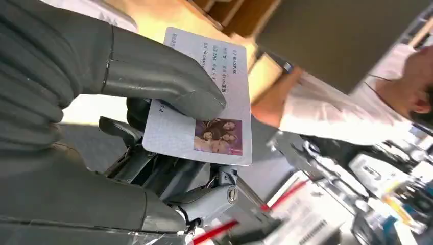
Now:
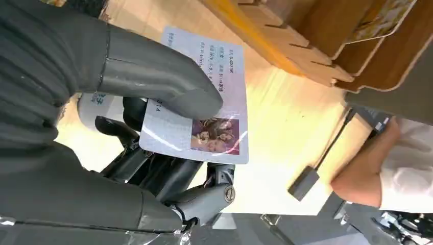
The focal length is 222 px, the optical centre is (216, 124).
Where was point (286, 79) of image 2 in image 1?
[197, 19]
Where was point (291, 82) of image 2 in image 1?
[202, 22]
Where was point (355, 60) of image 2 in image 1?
[222, 15]
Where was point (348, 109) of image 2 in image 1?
[259, 51]
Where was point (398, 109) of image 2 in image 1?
[281, 55]
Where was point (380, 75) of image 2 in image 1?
[243, 28]
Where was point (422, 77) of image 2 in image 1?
[301, 31]
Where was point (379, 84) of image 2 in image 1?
[241, 35]
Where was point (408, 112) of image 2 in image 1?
[286, 58]
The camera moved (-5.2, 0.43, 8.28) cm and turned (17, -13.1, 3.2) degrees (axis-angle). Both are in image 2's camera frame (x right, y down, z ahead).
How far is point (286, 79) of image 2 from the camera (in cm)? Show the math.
In image 1: (197, 19)
Lens distortion: small
Corrected for the turn = (197, 19) rotated by (-17, 13.1, -3.2) degrees = (244, 91)
Parallax in x = 244 - 286 = -42 px
Pixels from centre = 244 - 216 = 28 px
Depth = (focal length * move right - pixels from centre * move ahead) / parallax = (222 * (-5.2) - 28 * 8.28) / (-42) = (-1154.4 - 231.84) / (-42) = -1386.24 / (-42) = 33.0 cm
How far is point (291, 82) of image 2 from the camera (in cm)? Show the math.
In image 1: (202, 22)
Lens distortion: small
Corrected for the turn = (202, 22) rotated by (-17, 13.1, -3.2) degrees = (249, 93)
Parallax in x = 249 - 291 = -42 px
Pixels from centre = 249 - 216 = 33 px
Depth = (focal length * move right - pixels from centre * move ahead) / parallax = (222 * (-5.2) - 33 * 8.28) / (-42) = (-1154.4 - 273.24) / (-42) = -1427.64 / (-42) = 34.0 cm
